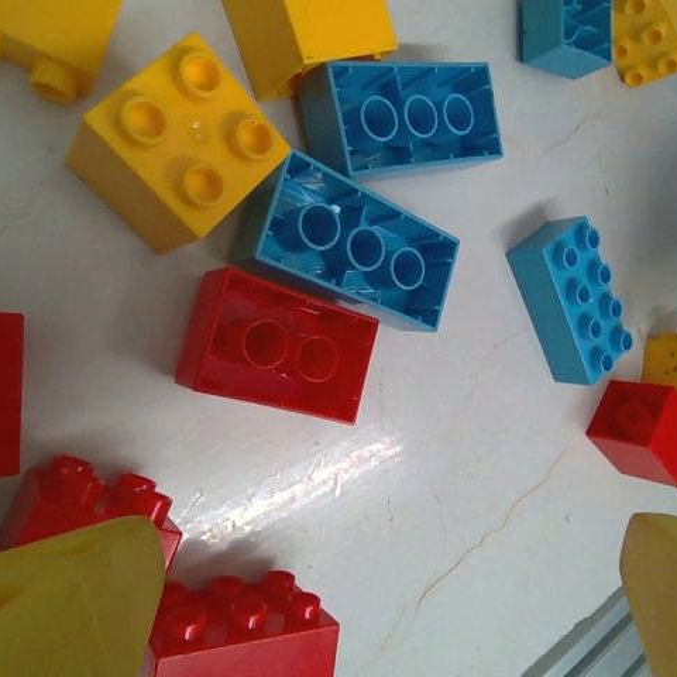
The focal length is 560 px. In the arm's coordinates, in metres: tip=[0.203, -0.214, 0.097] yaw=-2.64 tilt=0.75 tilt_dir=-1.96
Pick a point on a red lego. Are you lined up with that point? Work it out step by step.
Red lego: pixel (265, 344)
Spot straight below the gripper: (222, 458)
Error right in the image ≈ 0.005 m
Error up in the image ≈ 0.034 m
Image right, in the arm's axes = (cos(yaw), sin(yaw)) = (cos(-2.64), sin(-2.64)) = (-0.877, -0.481)
Image up, in the arm's axes = (-sin(yaw), cos(yaw)) = (0.481, -0.877)
Move = error right × image right + error up × image up = 0.005 × (-0.877, -0.481) + 0.034 × (0.481, -0.877) = (0.012, -0.032) m
New position = tip + move = (0.203, -0.214) + (0.012, -0.032) = (0.215, -0.246) m
Distance to move = √(0.012² + (-0.032)²) = 0.034 m
Lined up (within 0.02 m)? 0.034 ≥ 0.02, so no
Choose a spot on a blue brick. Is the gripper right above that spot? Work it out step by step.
Blue brick: pixel (560, 274)
Spot straight below the gripper: (222, 458)
Error right in the image ≈ 0.128 m
Error up in the image ≈ 0.058 m
Image right, in the arm's axes = (cos(yaw), sin(yaw)) = (cos(-2.64), sin(-2.64)) = (-0.877, -0.481)
Image up, in the arm's axes = (-sin(yaw), cos(yaw)) = (0.481, -0.877)
Move = error right × image right + error up × image up = 0.128 × (-0.877, -0.481) + 0.058 × (0.481, -0.877) = (-0.084, -0.112) m
New position = tip + move = (0.203, -0.214) + (-0.084, -0.112) = (0.119, -0.326) m
Distance to move = √((-0.084)² + (-0.112)²) = 0.140 m
Lined up (within 0.02 m)? 0.140 ≥ 0.02, so no
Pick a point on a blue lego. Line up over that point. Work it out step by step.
Blue lego: pixel (316, 233)
Spot straight below the gripper: (222, 458)
Error right in the image ≈ 0.020 m
Error up in the image ≈ 0.064 m
Image right, in the arm's axes = (cos(yaw), sin(yaw)) = (cos(-2.64), sin(-2.64)) = (-0.877, -0.481)
Image up, in the arm's axes = (-sin(yaw), cos(yaw)) = (0.481, -0.877)
Move = error right × image right + error up × image up = 0.020 × (-0.877, -0.481) + 0.064 × (0.481, -0.877) = (0.013, -0.066) m
New position = tip + move = (0.203, -0.214) + (0.013, -0.066) = (0.216, -0.280) m
Distance to move = √(0.013² + (-0.066)²) = 0.067 m
Already lined up (within 0.02 m)? 0.067 ≥ 0.02, so no
